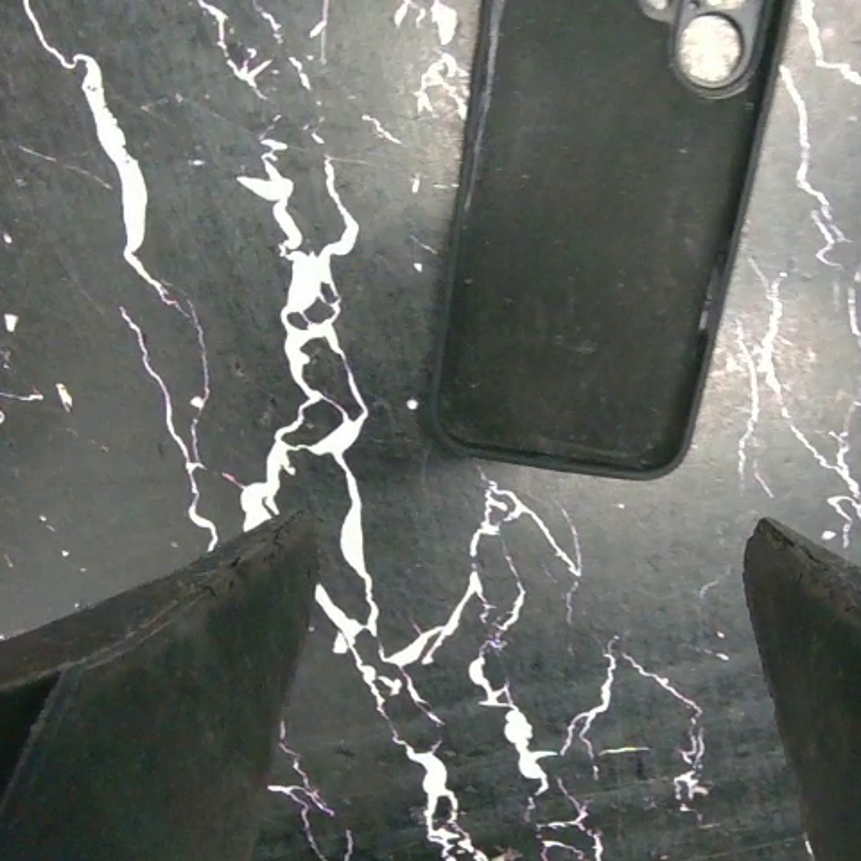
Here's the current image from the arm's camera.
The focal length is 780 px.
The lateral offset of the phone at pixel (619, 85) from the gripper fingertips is 2.3 cm to the right.
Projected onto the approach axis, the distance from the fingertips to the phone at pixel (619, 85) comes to 11.8 cm.
